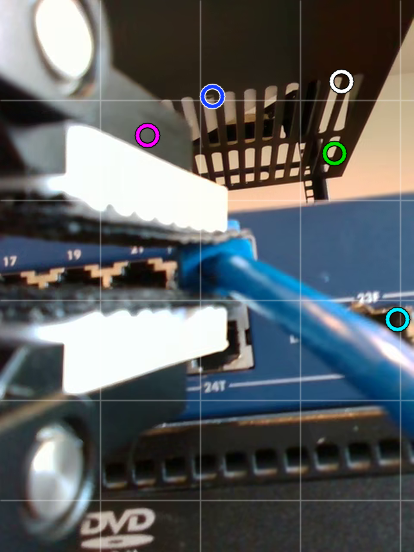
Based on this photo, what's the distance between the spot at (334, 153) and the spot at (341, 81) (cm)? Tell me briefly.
roughly 13 centimetres
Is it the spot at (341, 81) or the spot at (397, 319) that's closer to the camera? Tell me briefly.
the spot at (397, 319)
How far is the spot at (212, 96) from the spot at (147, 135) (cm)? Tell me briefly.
Just about 30 centimetres.
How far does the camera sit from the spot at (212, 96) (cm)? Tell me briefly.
I'd estimate 36 centimetres.
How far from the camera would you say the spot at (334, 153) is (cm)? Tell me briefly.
Looks like 49 centimetres.
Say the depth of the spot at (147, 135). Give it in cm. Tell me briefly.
Around 8 centimetres.
